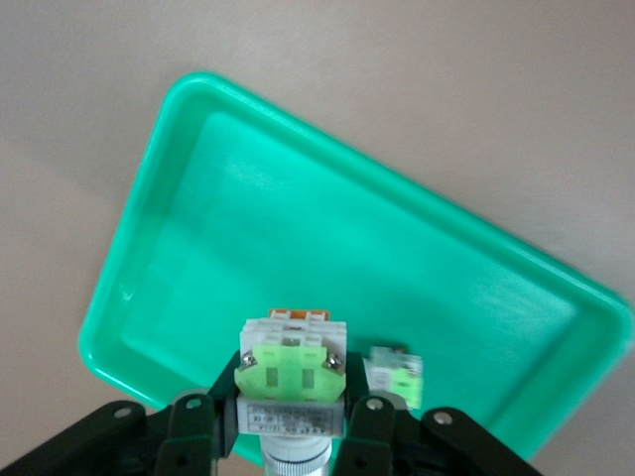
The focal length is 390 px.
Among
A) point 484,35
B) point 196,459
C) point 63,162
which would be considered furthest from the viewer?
point 63,162

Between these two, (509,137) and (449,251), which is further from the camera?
(449,251)

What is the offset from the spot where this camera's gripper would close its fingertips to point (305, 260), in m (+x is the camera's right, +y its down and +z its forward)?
(-0.001, -0.049, 0.120)

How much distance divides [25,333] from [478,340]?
1.255ft

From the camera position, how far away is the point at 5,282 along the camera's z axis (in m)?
0.33

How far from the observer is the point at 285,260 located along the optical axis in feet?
0.94

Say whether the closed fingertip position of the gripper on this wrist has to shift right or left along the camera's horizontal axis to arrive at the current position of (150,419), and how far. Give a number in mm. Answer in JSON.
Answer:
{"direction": "left", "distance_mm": 40}

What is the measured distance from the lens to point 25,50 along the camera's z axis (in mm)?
272

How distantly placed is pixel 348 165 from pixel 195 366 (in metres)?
0.21

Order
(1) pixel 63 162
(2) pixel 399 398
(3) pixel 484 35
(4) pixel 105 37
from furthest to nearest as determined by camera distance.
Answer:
(1) pixel 63 162, (4) pixel 105 37, (3) pixel 484 35, (2) pixel 399 398

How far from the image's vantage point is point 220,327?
0.31 m

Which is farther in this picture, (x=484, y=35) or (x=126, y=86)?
(x=126, y=86)

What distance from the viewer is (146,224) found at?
28.6cm

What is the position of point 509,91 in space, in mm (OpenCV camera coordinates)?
(118, -94, 238)

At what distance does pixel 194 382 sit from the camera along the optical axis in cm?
32.7

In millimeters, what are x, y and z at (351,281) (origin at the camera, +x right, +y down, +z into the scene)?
(23, 29, 284)

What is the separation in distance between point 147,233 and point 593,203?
0.31 metres

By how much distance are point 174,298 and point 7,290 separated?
15.3 cm

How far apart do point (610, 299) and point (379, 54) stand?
212 millimetres

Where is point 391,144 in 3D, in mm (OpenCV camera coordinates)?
(47, -65, 255)

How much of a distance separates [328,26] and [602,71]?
16.8 cm

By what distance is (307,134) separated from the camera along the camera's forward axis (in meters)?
0.24

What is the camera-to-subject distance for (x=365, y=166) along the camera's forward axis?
24.2 centimetres

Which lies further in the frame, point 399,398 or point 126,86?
point 126,86

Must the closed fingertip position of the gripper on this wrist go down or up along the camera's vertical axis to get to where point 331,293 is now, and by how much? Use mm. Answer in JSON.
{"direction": "up", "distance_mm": 24}

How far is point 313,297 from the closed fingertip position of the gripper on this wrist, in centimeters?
12.9

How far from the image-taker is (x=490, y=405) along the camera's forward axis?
294mm
